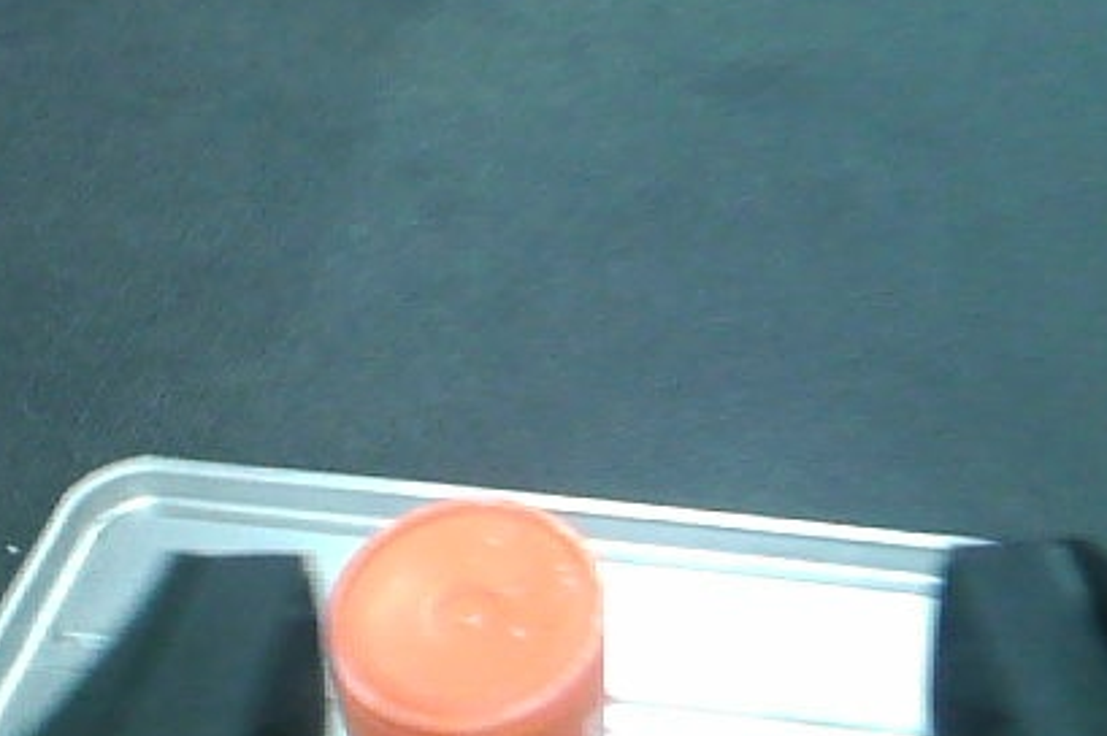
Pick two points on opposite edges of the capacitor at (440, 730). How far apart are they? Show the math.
Physical span ≈ 4.0 cm
Edge pixels: (347, 730), (602, 730)
Span in the image = 602 - 347 = 255 px
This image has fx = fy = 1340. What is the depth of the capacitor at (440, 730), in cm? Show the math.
Distance from the camera = focal length × physical span / span in the image = 1340 × 4.0 / 255 = 21.0 cm
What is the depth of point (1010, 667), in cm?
11.4
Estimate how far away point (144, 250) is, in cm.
40.6
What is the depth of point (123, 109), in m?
0.462
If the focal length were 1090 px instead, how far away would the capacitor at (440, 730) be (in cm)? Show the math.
Distance from the camera = focal length × physical span / span in the image = 1090 × 4.0 / 255 = 17.1 cm
